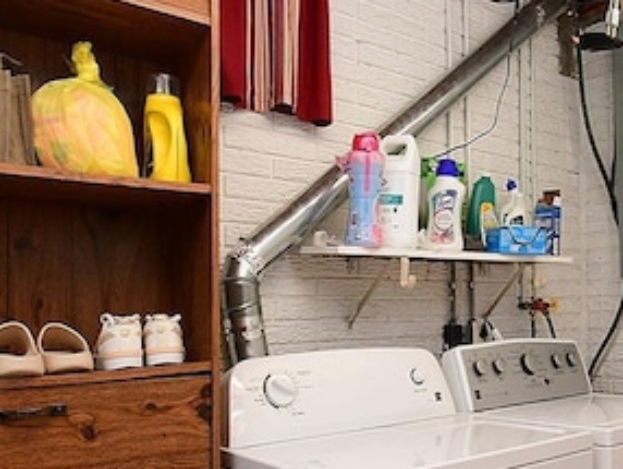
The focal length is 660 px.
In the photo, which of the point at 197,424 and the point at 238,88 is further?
the point at 238,88

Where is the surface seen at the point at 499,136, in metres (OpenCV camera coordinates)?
(0.73, -0.37, 2.52)

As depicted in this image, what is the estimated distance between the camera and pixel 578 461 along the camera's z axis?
1.44 meters

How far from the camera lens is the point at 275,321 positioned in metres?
1.96

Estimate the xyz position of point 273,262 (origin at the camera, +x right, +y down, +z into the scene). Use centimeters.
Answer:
(-10, 9, 192)

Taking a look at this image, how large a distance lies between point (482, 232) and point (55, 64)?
4.28 feet

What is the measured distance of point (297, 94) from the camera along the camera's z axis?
6.51 ft

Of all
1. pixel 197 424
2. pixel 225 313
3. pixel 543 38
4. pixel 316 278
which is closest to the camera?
pixel 197 424

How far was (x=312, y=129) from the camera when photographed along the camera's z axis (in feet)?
6.76

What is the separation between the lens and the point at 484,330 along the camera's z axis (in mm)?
2310

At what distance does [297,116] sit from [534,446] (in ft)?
3.76

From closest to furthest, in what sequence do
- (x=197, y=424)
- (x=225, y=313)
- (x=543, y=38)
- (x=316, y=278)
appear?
(x=197, y=424) < (x=225, y=313) < (x=316, y=278) < (x=543, y=38)

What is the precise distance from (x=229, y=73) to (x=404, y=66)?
2.30 feet

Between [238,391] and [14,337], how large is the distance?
46 cm

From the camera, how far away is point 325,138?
2.08m

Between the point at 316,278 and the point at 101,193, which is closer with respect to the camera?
the point at 101,193

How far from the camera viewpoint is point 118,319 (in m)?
1.37

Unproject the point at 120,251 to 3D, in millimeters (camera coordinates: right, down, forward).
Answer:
(-440, 48, 1640)

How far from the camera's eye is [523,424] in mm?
1603

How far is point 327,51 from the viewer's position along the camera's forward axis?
204 cm

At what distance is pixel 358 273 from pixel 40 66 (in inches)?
41.1

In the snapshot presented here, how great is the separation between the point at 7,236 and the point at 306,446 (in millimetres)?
793

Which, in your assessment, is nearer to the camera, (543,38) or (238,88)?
(238,88)
